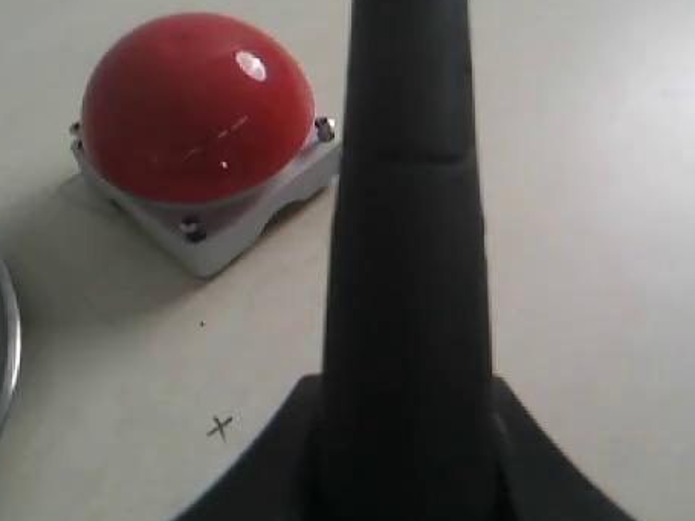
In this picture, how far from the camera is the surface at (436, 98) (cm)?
10.1 cm.
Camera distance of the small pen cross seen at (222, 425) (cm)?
28.1 cm.
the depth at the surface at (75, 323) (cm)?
30.4 cm.
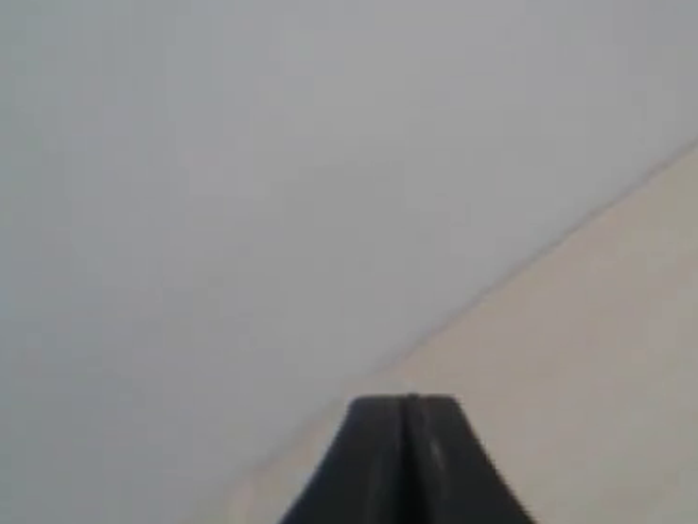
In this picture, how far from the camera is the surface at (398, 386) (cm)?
73.8 cm.
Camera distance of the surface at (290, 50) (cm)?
63.8 cm.
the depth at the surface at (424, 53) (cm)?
64.3 cm.
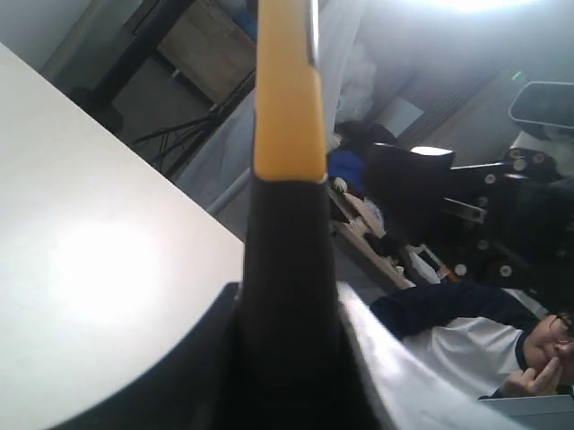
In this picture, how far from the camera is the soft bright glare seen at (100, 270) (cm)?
50.9 cm.
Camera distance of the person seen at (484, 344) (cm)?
111.3 cm.
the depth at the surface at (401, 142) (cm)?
333.2 cm.
